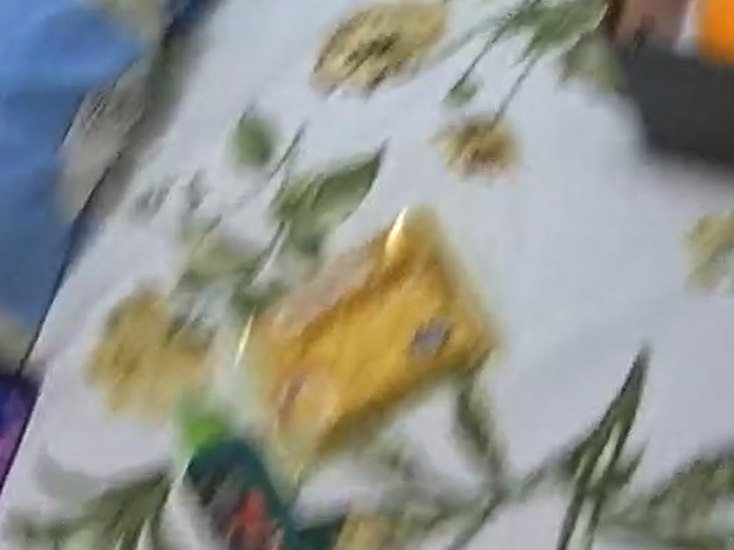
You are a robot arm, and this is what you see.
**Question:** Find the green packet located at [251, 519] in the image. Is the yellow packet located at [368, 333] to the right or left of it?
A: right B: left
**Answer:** A

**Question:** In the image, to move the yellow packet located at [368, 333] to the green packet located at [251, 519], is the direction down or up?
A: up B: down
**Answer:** B

